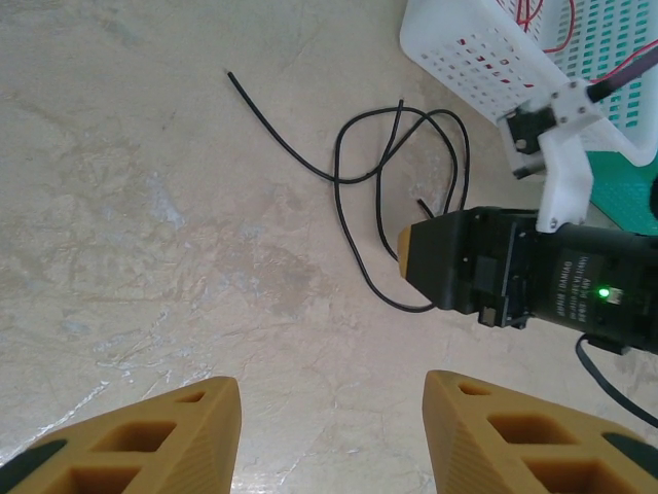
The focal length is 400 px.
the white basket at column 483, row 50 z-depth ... 28 cm
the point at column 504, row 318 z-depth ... 21 cm
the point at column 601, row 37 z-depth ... 41 cm
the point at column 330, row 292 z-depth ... 28 cm
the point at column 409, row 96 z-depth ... 34 cm
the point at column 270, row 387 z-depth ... 26 cm
